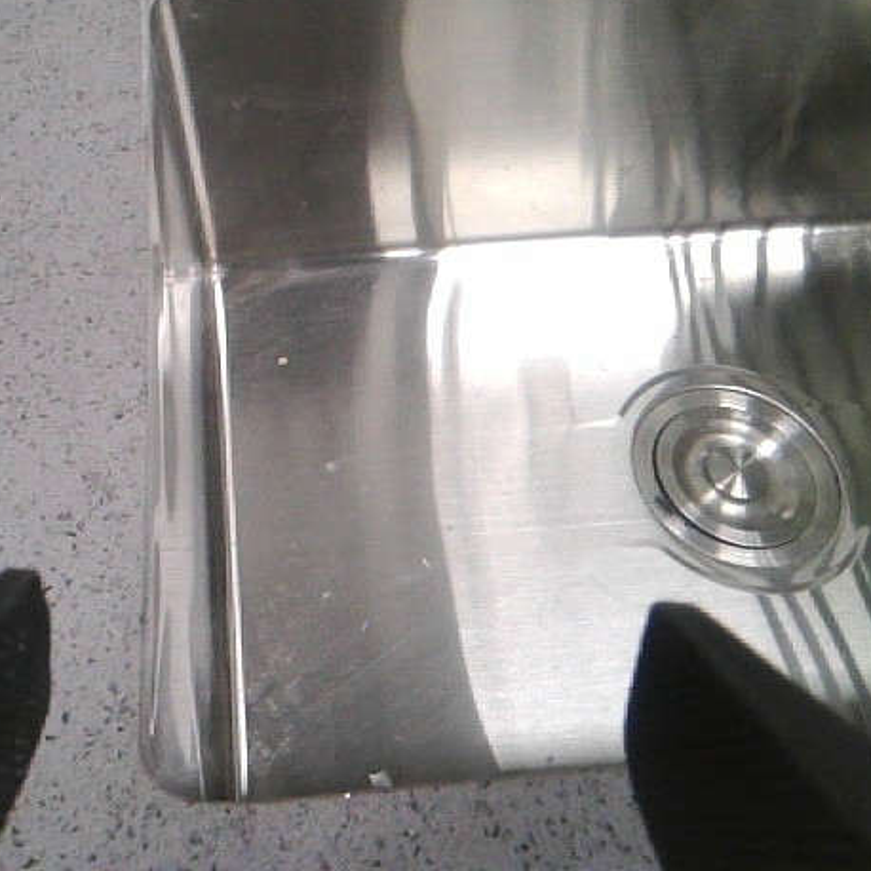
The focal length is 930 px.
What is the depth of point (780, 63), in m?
0.482
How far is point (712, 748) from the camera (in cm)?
9.4
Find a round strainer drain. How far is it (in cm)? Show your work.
Position in the image: (735, 470)
Edge pixels: (687, 371), (796, 588)
Size in pixels = √((796 − 687)² + (588 − 371)²) = 243 px
Real size ≈ 12.9 cm
Distance = focal length × real size / size in pixels = 930 × 12.9 / 243 = 49.4 cm
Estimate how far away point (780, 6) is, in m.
0.453
